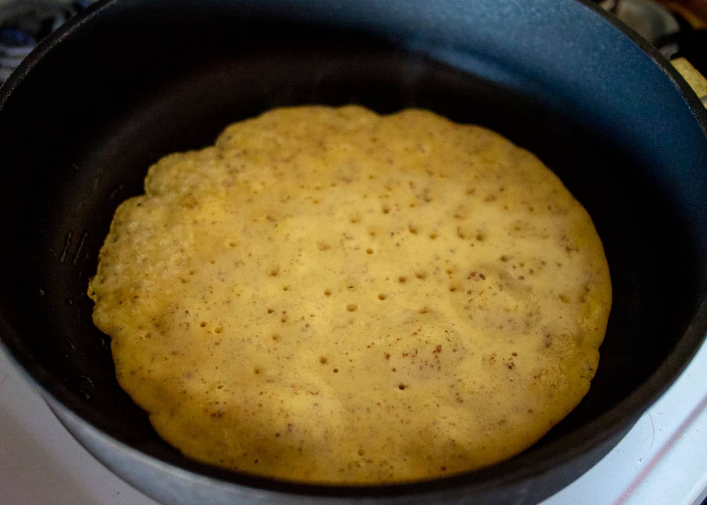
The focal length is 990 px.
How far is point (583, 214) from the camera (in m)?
0.37
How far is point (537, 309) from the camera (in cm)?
34.0
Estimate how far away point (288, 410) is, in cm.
31.3
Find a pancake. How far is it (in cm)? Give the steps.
Pixel: (353, 297)
Endpoints: (88, 293), (608, 300)
Span in the image = √((608 - 88)² + (300 - 293)²) = 520 px
True span ≈ 18.0 cm
Distance = focal length × true span / span in the image = 990 × 18.0 / 520 = 34.3 cm
